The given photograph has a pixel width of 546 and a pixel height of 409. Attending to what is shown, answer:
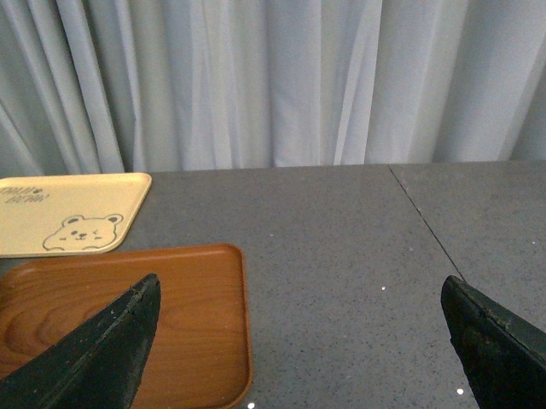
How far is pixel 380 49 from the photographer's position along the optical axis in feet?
1.844

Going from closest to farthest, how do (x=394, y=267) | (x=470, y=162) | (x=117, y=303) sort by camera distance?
(x=117, y=303)
(x=394, y=267)
(x=470, y=162)

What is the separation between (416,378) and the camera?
1.057 feet

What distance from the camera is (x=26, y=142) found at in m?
0.649

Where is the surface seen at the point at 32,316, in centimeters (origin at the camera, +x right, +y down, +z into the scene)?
(-27.7, 12.5, 38.7)

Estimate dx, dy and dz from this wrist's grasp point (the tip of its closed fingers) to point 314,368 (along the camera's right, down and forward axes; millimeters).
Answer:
(32, 135, 231)

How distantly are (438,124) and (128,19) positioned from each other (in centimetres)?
59.7

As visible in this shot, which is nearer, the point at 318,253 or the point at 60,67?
the point at 318,253

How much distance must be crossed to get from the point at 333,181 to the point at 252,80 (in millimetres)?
237

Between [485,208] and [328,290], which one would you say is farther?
[485,208]

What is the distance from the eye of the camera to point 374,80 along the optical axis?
0.593 metres

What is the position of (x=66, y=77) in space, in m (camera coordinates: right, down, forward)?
(-0.351, -0.222, 0.570)

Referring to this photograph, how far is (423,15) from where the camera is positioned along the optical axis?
0.525 meters

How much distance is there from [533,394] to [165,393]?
12.46 inches

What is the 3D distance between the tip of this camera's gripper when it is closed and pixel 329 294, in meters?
0.325

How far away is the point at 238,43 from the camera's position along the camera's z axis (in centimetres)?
56.6

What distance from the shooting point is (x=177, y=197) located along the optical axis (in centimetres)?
60.2

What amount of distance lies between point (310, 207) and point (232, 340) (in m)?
0.277

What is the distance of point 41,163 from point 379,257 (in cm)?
66.7

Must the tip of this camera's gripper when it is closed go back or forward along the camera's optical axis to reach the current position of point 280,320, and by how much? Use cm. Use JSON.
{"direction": "forward", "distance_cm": 27.8}

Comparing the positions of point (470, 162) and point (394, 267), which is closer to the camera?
point (394, 267)

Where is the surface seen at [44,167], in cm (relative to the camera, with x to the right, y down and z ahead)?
(-46.4, -8.4, 68.3)

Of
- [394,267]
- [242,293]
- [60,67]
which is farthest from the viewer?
[60,67]

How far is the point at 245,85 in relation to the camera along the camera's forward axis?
0.609 metres

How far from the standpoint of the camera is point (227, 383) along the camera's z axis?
1.044 feet

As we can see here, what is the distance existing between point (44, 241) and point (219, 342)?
0.334 metres

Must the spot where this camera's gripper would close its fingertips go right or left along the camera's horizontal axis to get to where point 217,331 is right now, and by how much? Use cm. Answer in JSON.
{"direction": "left", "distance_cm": 6.9}
